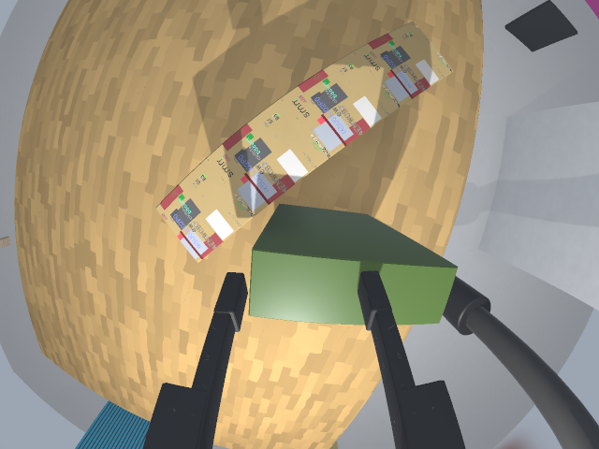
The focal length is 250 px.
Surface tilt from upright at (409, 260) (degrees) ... 2
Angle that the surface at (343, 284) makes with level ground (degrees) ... 0
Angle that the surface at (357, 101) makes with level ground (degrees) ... 0
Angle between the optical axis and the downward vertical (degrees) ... 11
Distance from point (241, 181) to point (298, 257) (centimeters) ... 6.7
